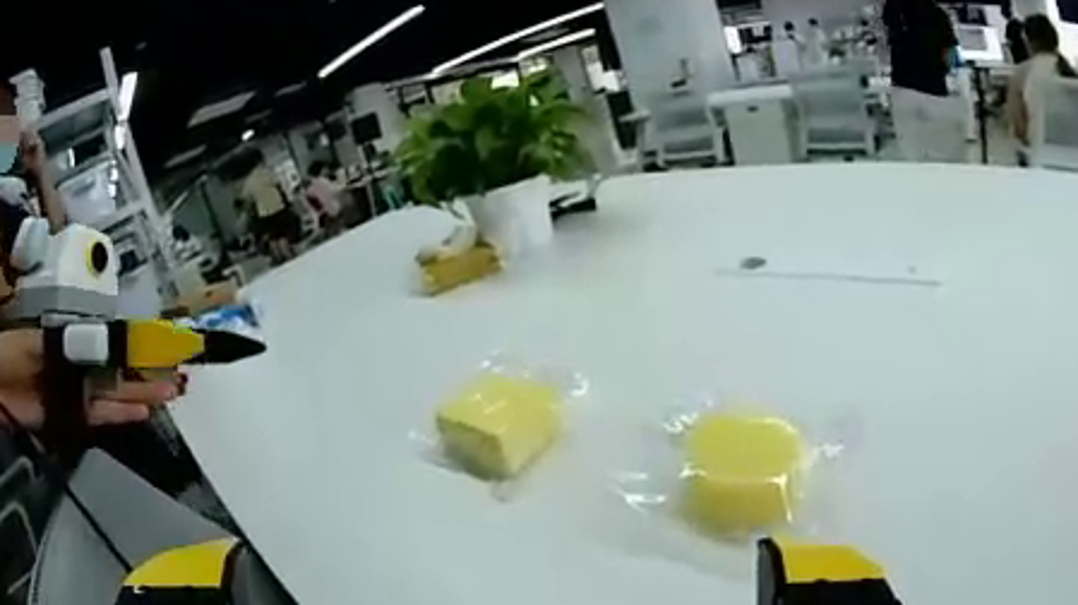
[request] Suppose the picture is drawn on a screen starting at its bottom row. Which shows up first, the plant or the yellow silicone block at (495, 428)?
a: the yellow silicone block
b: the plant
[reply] a: the yellow silicone block
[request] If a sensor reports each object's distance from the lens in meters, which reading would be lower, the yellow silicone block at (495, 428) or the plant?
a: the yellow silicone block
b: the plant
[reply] a: the yellow silicone block
